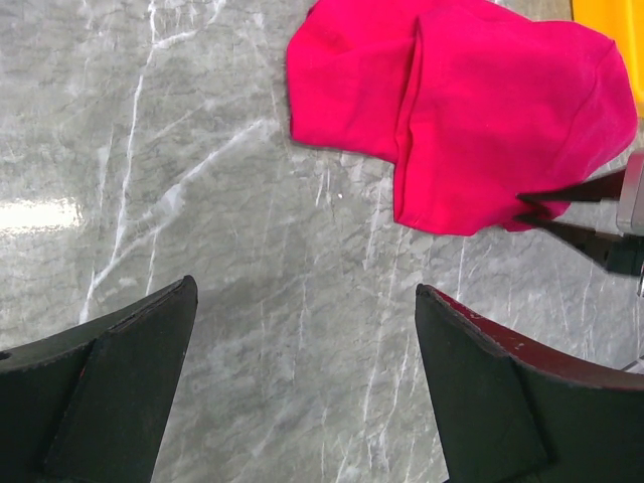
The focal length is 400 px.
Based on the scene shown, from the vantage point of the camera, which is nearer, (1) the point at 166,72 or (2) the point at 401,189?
(1) the point at 166,72

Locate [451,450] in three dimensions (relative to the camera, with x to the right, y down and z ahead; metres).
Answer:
(0.036, 0.057, 0.108)

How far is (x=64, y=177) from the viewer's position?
0.695ft

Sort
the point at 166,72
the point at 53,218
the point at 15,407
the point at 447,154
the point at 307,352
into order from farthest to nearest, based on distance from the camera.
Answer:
the point at 447,154, the point at 307,352, the point at 166,72, the point at 53,218, the point at 15,407

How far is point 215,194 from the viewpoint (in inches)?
9.95

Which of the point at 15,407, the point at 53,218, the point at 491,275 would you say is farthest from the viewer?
the point at 491,275

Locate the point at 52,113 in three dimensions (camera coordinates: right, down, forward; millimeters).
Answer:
(-145, -71, 210)

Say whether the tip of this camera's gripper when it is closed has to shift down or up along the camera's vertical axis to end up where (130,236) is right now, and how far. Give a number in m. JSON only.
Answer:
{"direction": "up", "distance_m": 0.022}

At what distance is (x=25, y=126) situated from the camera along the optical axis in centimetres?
20.4

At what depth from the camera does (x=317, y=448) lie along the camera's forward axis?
0.916ft

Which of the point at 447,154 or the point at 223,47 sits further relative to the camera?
the point at 447,154

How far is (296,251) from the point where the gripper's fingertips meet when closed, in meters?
0.13

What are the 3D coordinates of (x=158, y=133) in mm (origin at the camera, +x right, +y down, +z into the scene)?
(-98, -67, 237)

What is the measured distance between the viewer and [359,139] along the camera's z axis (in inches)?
11.83

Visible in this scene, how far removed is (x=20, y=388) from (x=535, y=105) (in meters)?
0.38

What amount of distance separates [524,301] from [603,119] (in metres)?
0.18

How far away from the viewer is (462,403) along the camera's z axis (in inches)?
3.90

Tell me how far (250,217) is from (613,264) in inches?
8.87

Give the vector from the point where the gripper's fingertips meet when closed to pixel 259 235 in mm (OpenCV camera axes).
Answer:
(-35, -23, 116)

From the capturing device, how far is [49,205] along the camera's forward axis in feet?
0.68

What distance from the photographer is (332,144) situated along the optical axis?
291 mm

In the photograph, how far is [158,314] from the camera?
0.380 feet

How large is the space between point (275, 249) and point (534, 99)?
0.818ft

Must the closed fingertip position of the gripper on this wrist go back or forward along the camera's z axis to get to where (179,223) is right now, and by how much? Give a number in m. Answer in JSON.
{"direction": "forward", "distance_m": 0.091}

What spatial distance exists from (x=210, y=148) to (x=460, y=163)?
210mm

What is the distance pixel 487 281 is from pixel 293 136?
23.6cm

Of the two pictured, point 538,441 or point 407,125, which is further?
point 407,125
